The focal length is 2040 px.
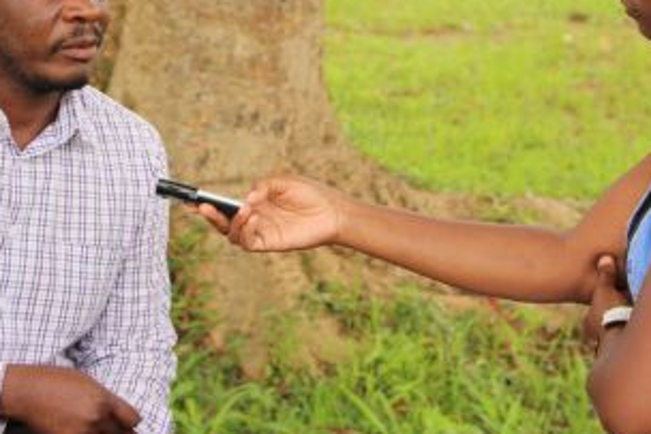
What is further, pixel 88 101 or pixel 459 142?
pixel 459 142

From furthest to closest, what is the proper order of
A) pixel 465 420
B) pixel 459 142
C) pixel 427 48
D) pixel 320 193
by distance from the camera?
pixel 427 48, pixel 459 142, pixel 465 420, pixel 320 193

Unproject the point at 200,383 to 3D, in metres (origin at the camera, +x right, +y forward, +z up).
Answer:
(-0.30, 4.89, -0.40)

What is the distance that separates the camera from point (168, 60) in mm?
5236

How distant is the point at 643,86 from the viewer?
8144 millimetres

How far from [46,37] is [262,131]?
2095 millimetres

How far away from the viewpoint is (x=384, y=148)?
7.08m

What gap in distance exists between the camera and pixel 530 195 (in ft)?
21.0

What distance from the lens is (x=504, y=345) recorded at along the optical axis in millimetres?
5270

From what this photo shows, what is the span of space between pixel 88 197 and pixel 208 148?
1.98 metres

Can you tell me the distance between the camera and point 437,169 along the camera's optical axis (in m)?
6.82

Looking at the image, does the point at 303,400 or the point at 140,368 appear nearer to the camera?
the point at 140,368

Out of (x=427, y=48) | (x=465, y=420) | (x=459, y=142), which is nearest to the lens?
(x=465, y=420)

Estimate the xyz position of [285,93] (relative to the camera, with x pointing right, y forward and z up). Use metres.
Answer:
(-0.10, 5.30, 0.32)

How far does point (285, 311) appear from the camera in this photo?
202 inches

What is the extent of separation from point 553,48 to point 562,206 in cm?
252

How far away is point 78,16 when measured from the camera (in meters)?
3.19

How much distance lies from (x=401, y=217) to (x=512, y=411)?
5.07 feet

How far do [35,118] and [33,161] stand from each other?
0.25 ft

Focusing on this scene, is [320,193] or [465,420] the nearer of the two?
[320,193]

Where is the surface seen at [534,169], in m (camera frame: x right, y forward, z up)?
(0.71, 6.94, 0.16)

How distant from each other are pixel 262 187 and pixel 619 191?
57 cm

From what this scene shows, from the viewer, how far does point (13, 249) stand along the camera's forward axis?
10.5 ft
